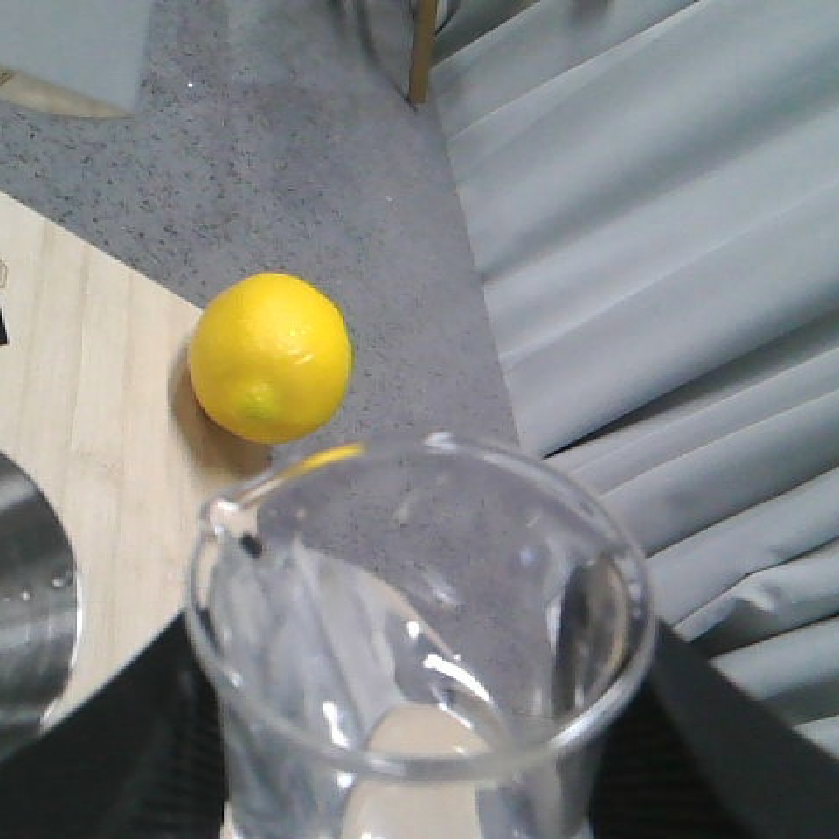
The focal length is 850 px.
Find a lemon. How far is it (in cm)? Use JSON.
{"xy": [271, 348], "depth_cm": 32.2}
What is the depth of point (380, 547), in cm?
11.6
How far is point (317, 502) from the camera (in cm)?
11.5
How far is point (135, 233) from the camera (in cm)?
40.4
